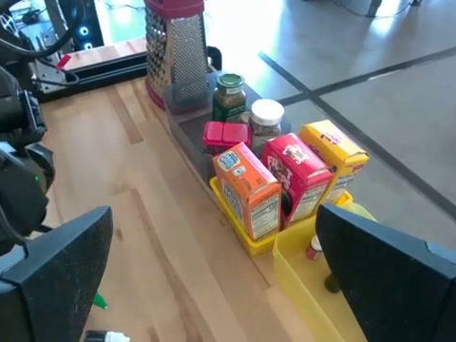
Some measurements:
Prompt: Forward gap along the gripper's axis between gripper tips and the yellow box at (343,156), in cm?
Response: 22.6

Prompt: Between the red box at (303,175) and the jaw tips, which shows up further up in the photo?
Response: the red box at (303,175)

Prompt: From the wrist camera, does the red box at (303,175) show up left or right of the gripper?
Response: right

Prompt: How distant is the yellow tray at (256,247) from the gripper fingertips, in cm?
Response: 26.8

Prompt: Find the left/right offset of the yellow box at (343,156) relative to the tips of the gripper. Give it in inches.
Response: 6.1 right

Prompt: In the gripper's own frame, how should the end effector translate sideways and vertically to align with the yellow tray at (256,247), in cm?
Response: 6.4 right, then 15.5 down

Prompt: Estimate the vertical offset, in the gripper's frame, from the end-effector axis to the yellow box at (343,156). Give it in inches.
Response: 2.0 down

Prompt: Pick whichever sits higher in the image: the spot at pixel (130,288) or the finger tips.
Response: the finger tips

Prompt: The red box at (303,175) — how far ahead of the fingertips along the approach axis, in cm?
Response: 20.9

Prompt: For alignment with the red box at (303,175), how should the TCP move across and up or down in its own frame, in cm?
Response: 10.7 right, then 6.5 down

